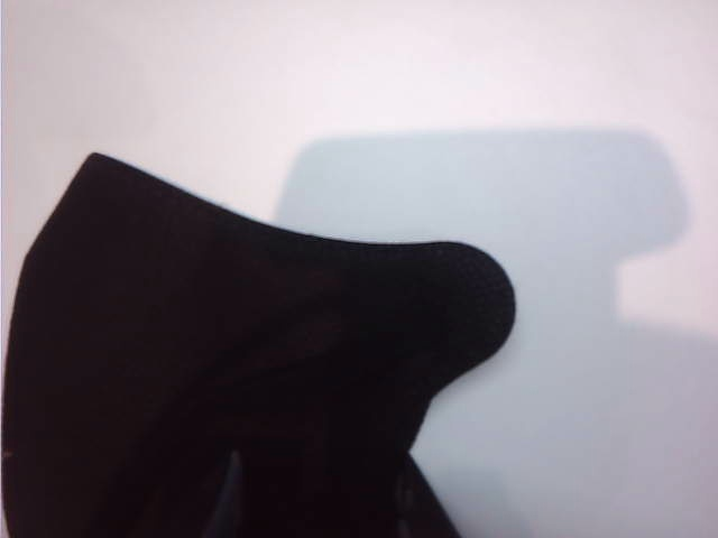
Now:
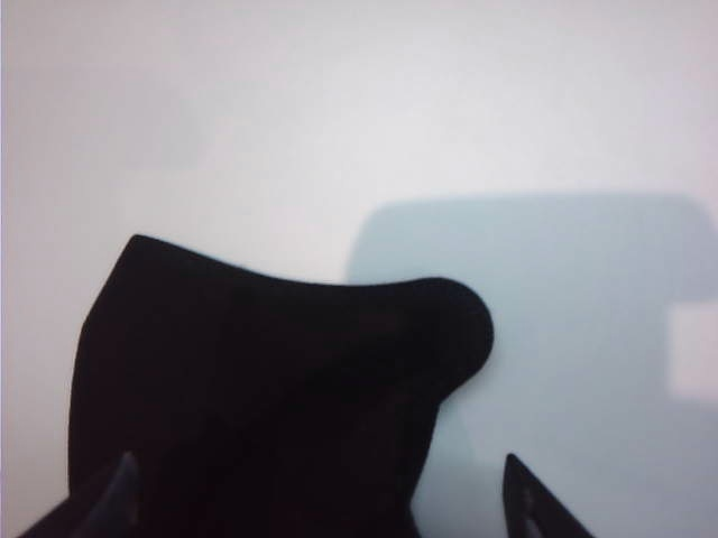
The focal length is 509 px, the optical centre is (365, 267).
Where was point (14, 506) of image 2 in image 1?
out of view
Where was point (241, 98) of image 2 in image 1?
out of view
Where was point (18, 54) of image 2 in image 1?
out of view
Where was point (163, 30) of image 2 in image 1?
out of view
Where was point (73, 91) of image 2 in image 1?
out of view
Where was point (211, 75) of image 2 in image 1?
out of view
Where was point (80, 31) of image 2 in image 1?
out of view
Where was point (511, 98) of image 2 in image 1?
out of view
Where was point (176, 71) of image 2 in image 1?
out of view
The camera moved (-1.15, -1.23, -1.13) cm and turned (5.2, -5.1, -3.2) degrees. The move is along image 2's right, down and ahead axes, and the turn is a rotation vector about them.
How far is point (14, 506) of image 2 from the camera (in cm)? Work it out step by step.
Match in image 1: out of view, so can't triangulate
Depth ≈ 14.0 cm
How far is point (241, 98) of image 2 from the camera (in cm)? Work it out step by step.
Match in image 1: out of view, so can't triangulate
Depth ≈ 14.4 cm
